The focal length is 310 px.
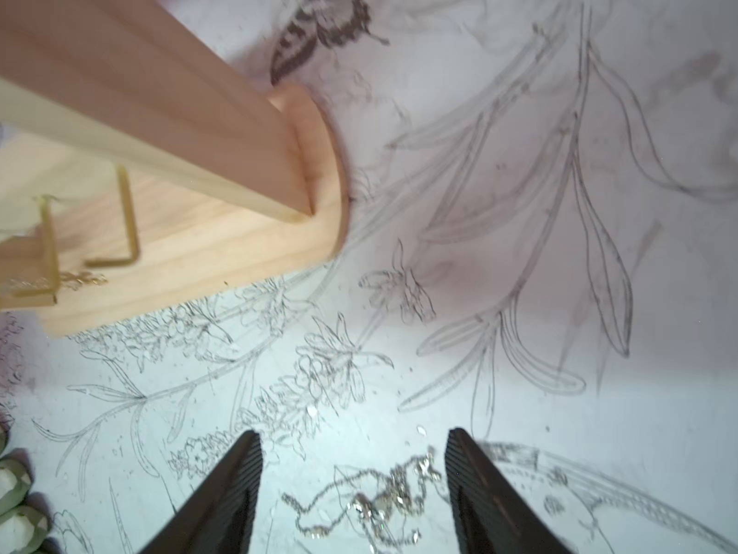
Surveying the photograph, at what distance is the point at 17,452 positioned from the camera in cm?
25.2

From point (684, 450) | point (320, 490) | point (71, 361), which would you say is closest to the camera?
point (684, 450)

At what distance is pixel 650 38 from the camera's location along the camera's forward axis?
0.417 feet

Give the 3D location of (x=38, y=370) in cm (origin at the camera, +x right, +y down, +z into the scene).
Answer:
(-26.9, 7.1, 23.9)

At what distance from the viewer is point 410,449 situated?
0.161 m

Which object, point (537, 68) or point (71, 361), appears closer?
point (537, 68)

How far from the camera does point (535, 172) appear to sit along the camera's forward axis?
0.140m

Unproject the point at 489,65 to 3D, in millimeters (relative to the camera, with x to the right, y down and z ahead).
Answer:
(54, -89, 142)

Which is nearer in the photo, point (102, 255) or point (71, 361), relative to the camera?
point (102, 255)

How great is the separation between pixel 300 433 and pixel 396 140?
0.158 meters

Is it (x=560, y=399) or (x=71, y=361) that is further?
(x=71, y=361)

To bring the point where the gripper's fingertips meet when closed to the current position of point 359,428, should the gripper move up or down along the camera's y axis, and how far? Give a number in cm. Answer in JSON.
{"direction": "down", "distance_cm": 2.6}

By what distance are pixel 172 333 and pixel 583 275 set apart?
0.762ft

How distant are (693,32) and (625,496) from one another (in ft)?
0.568

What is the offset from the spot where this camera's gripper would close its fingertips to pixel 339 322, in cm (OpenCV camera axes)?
(-1.2, -2.7, 7.2)

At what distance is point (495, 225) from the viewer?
5.72 inches

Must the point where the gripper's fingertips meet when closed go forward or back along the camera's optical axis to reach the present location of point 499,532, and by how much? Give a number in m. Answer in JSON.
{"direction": "back", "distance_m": 0.032}

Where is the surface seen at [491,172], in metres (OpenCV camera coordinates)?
(0.056, -0.044, 0.145)

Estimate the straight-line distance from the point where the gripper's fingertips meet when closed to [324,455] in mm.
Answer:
92

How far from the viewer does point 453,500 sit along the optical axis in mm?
79

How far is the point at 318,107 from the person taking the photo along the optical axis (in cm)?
15.9

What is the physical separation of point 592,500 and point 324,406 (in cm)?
12.7

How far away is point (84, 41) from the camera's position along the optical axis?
0.200 ft

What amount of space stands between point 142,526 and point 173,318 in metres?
0.144

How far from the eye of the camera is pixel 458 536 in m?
0.082

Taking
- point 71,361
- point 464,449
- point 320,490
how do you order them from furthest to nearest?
1. point 71,361
2. point 320,490
3. point 464,449

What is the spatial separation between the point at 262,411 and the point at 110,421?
13.3 cm
